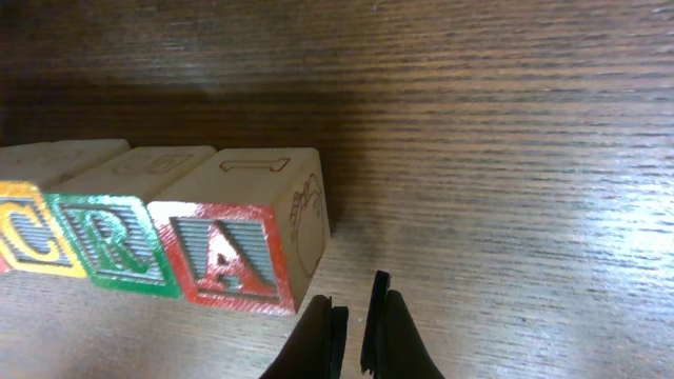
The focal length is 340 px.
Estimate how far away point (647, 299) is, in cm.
8.7
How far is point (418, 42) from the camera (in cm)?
7.3
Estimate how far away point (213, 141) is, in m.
0.098
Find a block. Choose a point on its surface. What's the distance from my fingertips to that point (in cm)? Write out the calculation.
Where the fingertips would meet: at (333, 314), depth ~ 9.5 cm
Block: at (239, 215), depth ~ 6.7 cm
Ahead = object depth - fingertip depth = 6.7 - 9.5 = -2.8 cm
Right of the fingertips ~ -1.8 cm
Down from the fingertips ~ -3.0 cm
Distance = sqrt(ahead**2 + right**2 + down**2) = sqrt((-2.8)**2 + (-1.8)**2 + (-3.0)**2) = 4.5 cm
